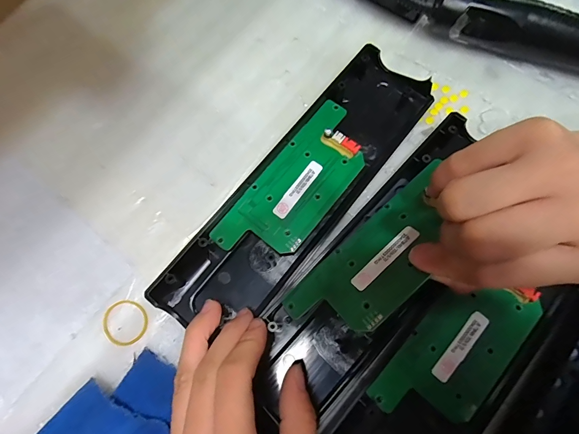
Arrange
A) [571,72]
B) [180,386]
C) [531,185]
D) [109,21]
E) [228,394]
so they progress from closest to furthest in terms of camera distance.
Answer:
[531,185] < [228,394] < [180,386] < [571,72] < [109,21]

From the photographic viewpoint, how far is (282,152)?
25.1 centimetres

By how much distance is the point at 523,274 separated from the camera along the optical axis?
0.14 metres

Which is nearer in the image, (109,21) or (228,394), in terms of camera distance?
(228,394)

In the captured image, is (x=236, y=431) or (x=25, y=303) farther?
(x=25, y=303)

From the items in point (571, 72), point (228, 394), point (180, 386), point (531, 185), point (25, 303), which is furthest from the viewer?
point (571, 72)

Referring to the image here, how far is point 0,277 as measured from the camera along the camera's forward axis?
236 millimetres

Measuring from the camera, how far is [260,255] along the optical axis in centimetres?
23.6

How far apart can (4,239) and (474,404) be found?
1.098ft

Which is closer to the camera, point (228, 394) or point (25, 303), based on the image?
point (228, 394)

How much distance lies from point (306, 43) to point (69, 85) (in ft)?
0.67

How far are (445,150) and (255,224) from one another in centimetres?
15.4

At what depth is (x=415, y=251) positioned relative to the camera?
0.596 feet

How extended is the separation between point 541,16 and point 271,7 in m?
0.21

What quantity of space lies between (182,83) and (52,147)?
11.4 cm

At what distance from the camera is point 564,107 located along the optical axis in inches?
10.53

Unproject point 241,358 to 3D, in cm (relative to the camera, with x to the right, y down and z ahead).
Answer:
(-2.5, 7.2, 17.1)

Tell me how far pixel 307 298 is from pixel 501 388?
132 millimetres

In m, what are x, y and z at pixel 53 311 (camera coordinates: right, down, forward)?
(-0.160, 0.064, 0.228)

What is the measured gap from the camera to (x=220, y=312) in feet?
0.67

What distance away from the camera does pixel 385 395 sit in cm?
20.3

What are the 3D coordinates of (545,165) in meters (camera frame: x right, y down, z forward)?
(0.105, -0.021, 0.138)

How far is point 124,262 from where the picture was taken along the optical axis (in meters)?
0.24
